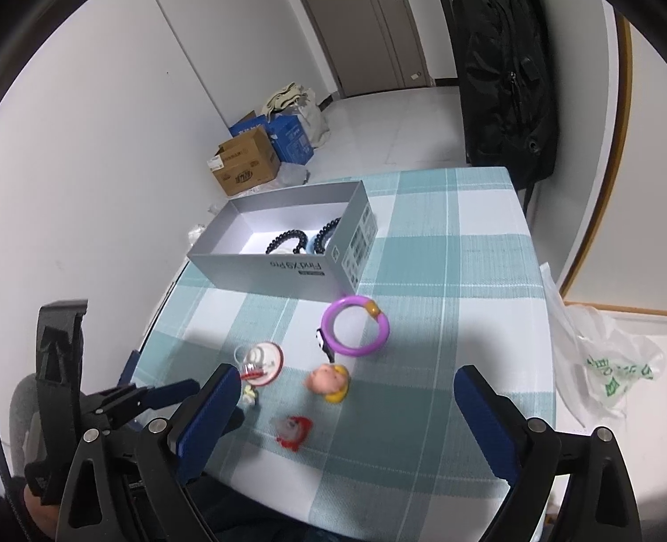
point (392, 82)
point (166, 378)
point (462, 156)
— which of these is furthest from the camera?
point (392, 82)

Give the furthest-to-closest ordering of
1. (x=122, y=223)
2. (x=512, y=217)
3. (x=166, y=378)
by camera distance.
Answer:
(x=122, y=223)
(x=166, y=378)
(x=512, y=217)

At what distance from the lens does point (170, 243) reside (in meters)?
1.018

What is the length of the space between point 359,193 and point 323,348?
0.136 m

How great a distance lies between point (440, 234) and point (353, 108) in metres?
2.109

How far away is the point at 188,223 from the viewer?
3.581 feet

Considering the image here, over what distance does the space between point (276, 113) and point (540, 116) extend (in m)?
1.366

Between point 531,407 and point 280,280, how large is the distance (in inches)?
8.70

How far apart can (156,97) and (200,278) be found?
107.6 centimetres

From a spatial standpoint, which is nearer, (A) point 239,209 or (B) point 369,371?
(B) point 369,371

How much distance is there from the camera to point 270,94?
1.489 m

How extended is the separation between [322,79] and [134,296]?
2.314 metres

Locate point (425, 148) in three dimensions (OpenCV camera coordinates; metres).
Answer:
(0.432, -0.598, 1.173)

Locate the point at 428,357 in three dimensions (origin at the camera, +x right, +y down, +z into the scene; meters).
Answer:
(0.067, 0.061, 0.177)

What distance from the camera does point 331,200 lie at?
272mm

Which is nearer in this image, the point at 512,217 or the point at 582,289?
the point at 512,217

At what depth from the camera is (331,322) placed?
8.90 inches

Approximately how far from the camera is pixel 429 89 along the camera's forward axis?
182.3 centimetres

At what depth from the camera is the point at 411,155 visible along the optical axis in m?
1.171

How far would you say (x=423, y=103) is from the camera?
160.5 cm

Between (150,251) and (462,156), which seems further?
(462,156)

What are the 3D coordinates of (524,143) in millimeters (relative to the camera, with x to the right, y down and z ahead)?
(291, -206, 315)

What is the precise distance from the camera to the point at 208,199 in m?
1.177
